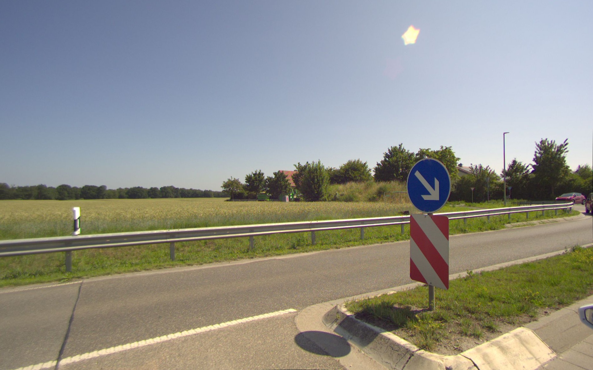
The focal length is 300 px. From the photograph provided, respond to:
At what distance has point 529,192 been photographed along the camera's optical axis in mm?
55938

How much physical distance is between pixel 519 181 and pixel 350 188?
109ft

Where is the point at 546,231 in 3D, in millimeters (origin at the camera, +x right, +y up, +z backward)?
(8292, -1432, -10196)

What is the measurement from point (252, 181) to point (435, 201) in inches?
2916

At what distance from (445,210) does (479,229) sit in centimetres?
961

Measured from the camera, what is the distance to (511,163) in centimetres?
5688

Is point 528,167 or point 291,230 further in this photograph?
point 528,167

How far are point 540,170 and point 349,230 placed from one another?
5893 centimetres

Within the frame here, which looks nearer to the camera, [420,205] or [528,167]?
[420,205]

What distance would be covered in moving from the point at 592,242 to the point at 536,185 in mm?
59962

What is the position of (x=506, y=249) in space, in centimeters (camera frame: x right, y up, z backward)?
(451, -130, -659)

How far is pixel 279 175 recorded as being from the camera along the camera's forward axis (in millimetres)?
74604

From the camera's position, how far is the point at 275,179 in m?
75.6

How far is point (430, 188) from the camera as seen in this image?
11.2ft

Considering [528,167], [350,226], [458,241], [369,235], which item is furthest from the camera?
[528,167]

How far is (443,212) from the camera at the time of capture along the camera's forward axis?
10.5ft

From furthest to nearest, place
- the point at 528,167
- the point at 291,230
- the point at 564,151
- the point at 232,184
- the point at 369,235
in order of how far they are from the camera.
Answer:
1. the point at 232,184
2. the point at 528,167
3. the point at 564,151
4. the point at 291,230
5. the point at 369,235

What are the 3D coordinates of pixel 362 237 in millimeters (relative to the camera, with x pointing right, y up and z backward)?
(1843, -1387, -8752)

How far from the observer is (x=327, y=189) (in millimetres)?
55063

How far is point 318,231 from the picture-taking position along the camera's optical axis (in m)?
9.72

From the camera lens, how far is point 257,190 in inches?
3037

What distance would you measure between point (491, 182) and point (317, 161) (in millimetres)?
36098

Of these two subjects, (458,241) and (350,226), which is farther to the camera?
(350,226)
